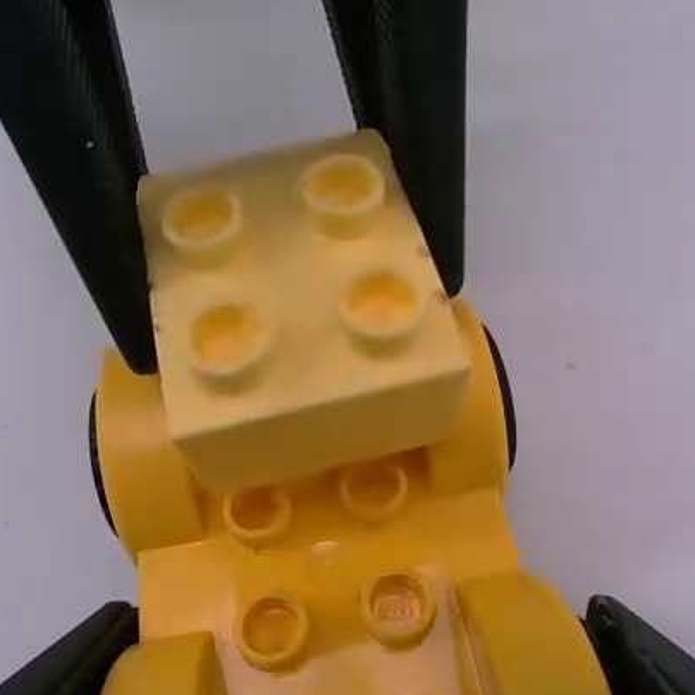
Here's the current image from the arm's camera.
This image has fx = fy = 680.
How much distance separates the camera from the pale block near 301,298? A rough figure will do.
The camera is 3 in from the pale block near 301,298.

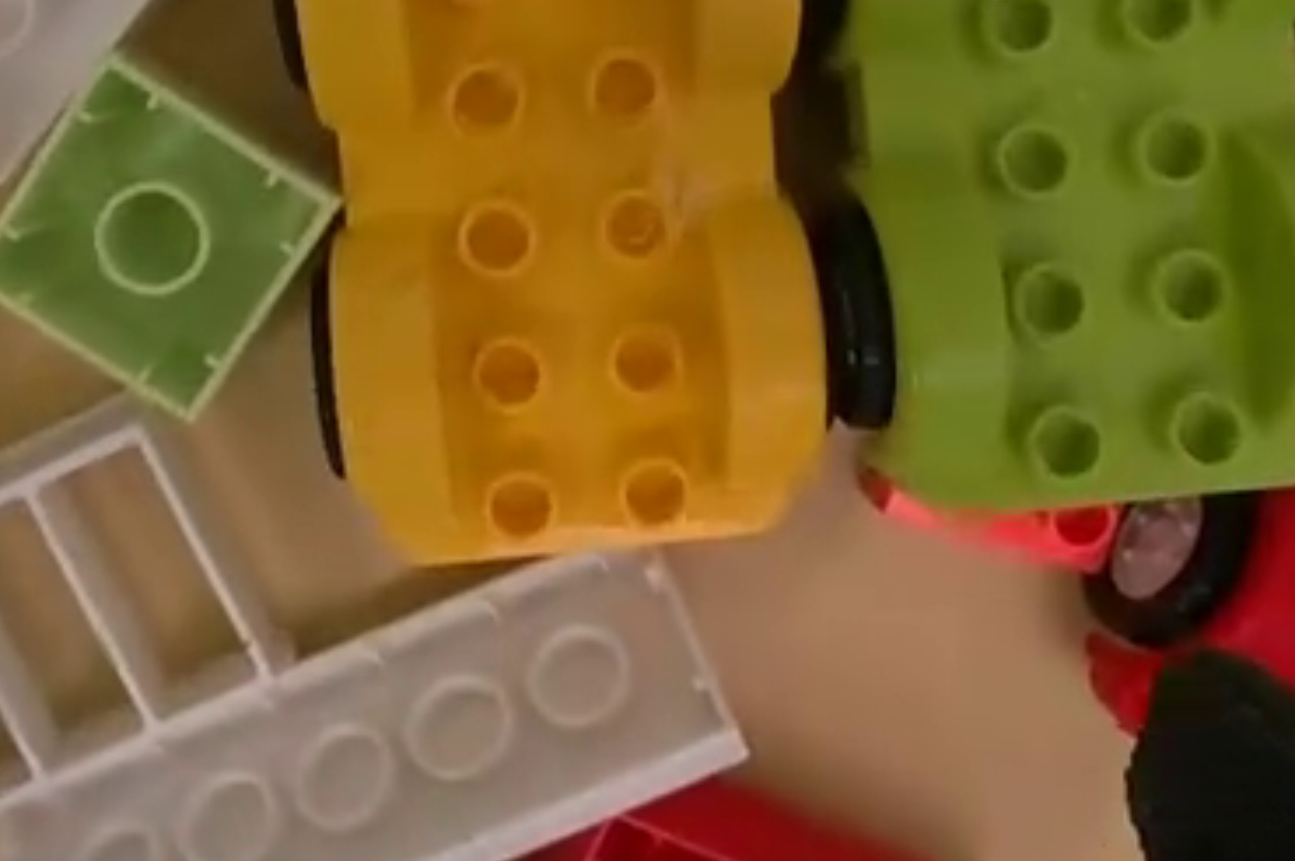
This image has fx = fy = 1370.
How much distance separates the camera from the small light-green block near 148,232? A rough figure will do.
The camera is 6 in from the small light-green block near 148,232.

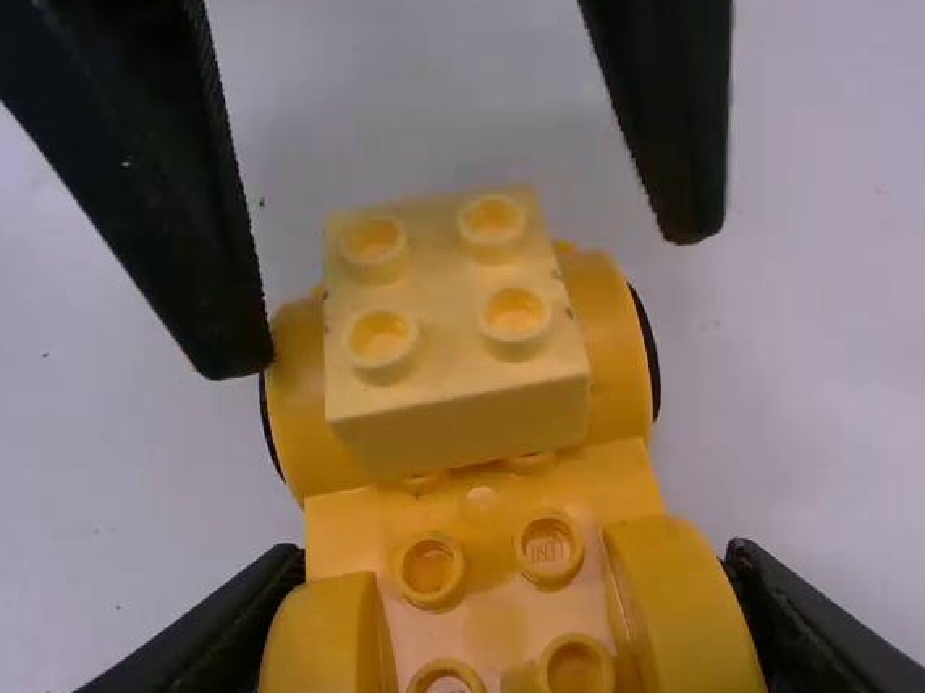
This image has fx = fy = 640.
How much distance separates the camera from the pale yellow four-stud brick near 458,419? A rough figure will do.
The camera is 3 in from the pale yellow four-stud brick near 458,419.

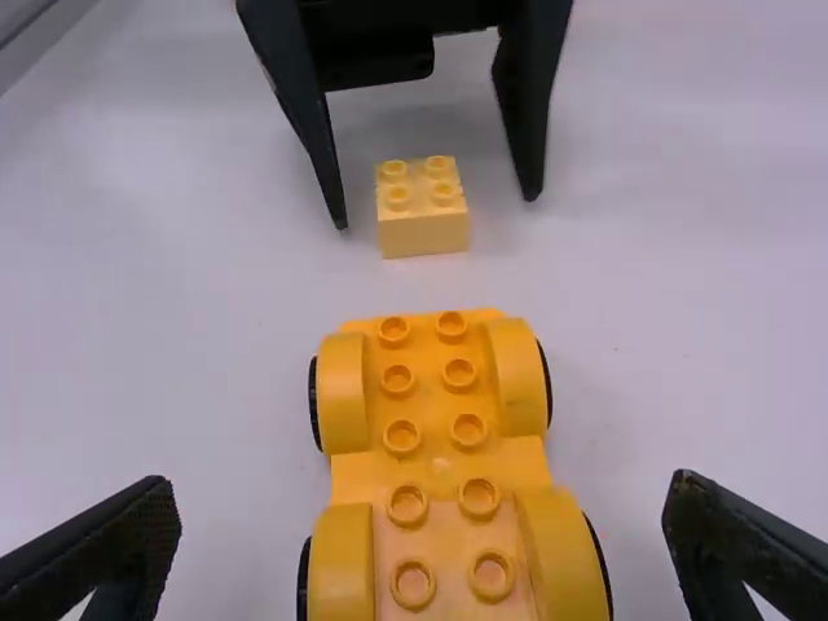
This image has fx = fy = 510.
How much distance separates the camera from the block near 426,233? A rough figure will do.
The camera is 7 in from the block near 426,233.

